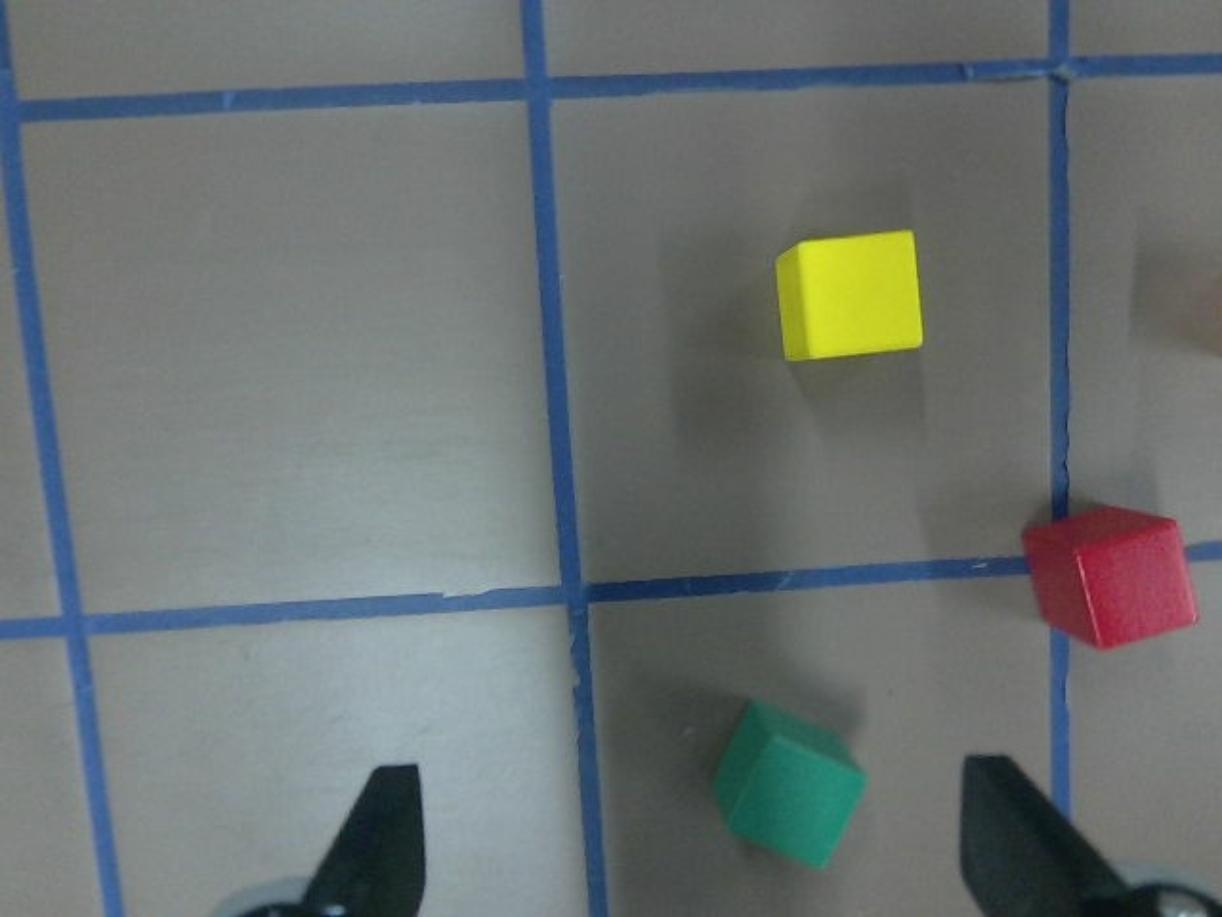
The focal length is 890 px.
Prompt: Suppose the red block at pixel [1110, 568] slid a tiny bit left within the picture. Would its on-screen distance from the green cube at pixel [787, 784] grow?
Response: No.

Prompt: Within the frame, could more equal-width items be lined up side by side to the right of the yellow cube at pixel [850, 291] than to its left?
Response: No.

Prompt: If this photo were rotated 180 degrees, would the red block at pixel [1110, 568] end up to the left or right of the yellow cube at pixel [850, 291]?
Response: Left.

